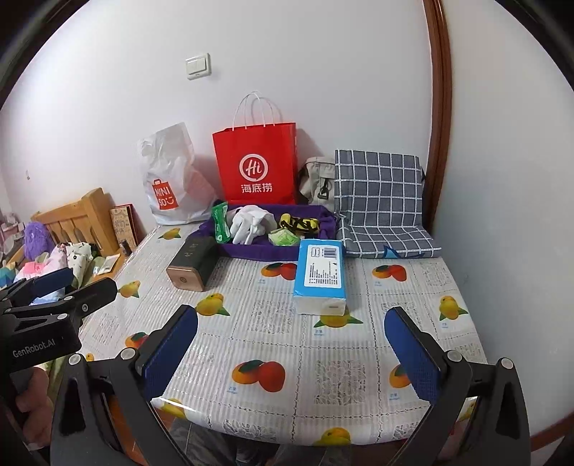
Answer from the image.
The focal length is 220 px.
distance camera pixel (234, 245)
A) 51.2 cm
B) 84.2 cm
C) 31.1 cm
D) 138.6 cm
A
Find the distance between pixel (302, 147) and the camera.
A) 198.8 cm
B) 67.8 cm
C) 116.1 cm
B
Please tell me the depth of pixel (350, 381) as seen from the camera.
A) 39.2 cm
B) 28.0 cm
B
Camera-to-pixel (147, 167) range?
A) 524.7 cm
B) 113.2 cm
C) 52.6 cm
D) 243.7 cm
C
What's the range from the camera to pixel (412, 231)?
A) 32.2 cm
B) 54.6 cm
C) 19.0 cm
B
